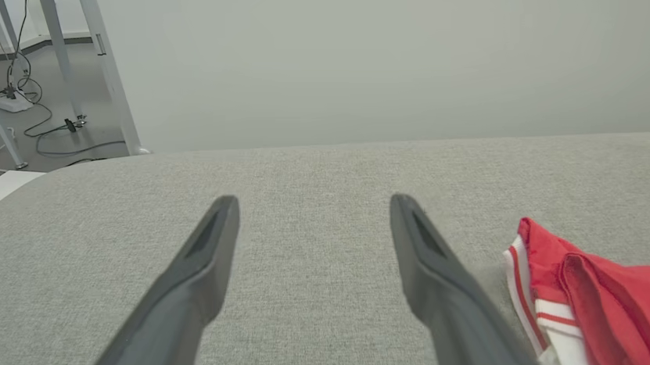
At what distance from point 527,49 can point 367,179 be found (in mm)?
415

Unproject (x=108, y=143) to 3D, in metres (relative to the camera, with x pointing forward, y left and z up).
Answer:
(1.305, 0.777, 0.141)

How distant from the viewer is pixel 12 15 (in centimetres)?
220.0

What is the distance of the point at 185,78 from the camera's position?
635 mm

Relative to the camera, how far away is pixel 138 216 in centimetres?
32.8

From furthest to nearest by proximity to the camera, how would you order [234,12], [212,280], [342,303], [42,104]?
[42,104] → [234,12] → [342,303] → [212,280]

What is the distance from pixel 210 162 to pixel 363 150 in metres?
0.172

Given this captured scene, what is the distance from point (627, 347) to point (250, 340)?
0.187 meters

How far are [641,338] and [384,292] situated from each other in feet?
0.419

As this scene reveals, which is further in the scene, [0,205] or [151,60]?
[151,60]

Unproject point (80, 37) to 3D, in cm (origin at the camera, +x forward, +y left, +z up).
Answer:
(234.6, 159.4, 95.5)

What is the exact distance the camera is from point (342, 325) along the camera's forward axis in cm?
23.0

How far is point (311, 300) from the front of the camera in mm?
245

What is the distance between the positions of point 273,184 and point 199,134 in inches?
15.52

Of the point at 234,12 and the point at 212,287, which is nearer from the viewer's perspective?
the point at 212,287

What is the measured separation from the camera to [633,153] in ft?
1.354

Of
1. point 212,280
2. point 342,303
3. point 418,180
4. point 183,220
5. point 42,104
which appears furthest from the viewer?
point 42,104

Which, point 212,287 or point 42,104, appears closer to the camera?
point 212,287

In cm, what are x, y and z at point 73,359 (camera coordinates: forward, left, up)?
(21.3, 15.0, -10.6)

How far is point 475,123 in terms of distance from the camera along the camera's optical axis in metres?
0.675

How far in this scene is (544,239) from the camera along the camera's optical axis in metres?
0.230

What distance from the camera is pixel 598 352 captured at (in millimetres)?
187

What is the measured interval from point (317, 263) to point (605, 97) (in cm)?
63.2
